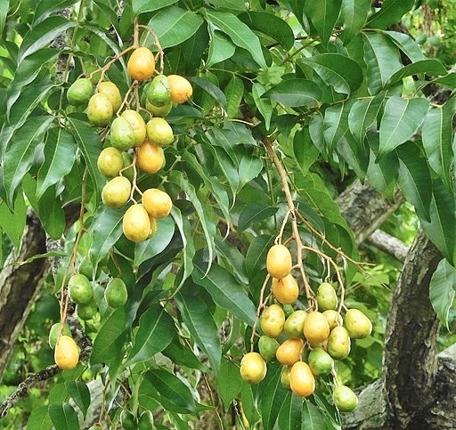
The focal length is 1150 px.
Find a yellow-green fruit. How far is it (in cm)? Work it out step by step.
Pixel: (136, 223)
Endpoints: (136, 204), (136, 241)
Apparent span = 241 - 204 = 37 px
Real span ≈ 3.5 cm
Distance = focal length × real span / apparent span = 1150 × 3.5 / 37 = 108.8 cm
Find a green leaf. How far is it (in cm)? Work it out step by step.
Pixel: (201, 327)
Endpoints: (189, 284), (217, 374)
Apparent span = √((217 - 189)² + (374 - 284)²) = 94 px
Real span ≈ 9.8 cm
Distance = focal length × real span / apparent span = 1150 × 9.8 / 94 = 119.9 cm
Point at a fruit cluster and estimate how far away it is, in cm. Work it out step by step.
Pixel: (303, 335)
Endpoints: (274, 246), (342, 411)
Apparent span = √((342 - 274)² + (411 - 246)²) = 178 px
Real span ≈ 17.6 cm
Distance = focal length × real span / apparent span = 1150 × 17.6 / 178 = 113.7 cm
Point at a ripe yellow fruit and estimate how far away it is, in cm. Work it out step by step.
Pixel: (302, 379)
Endpoints: (297, 361), (305, 396)
Apparent span = √((305 - 297)² + (396 - 361)²) = 36 px
Real span ≈ 3.4 cm
Distance = focal length × real span / apparent span = 1150 × 3.4 / 36 = 108.6 cm
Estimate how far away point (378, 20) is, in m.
1.272
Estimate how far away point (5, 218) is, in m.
1.390
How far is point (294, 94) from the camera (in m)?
1.250
